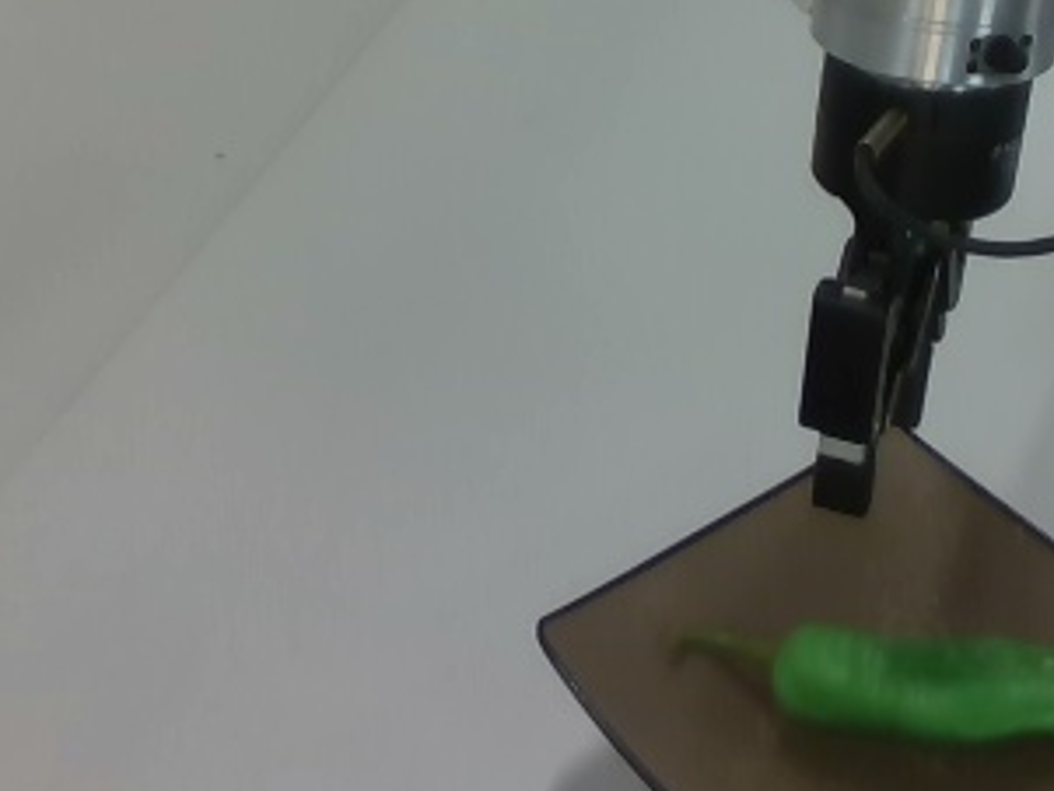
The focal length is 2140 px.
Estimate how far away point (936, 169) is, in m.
0.737
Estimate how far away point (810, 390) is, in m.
0.750
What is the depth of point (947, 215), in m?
0.745
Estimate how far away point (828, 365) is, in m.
0.743
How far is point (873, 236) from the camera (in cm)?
75.1
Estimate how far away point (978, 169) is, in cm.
74.1
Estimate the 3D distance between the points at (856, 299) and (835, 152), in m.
0.055
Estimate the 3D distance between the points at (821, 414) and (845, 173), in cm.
8.6
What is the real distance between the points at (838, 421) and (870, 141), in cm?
10.0
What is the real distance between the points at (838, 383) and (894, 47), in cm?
12.0
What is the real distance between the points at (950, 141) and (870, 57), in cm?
4.1
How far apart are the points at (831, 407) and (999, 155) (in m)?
0.107
